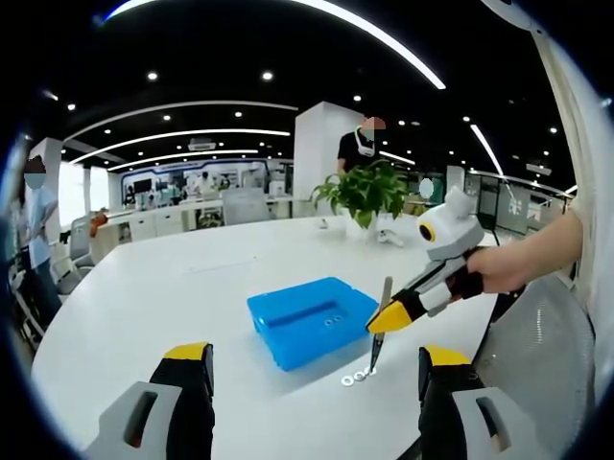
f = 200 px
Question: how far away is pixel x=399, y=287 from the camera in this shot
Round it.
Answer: 0.4 m

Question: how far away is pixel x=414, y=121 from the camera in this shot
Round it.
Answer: 3.1 m

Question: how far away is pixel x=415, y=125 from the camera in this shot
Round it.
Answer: 3.2 m

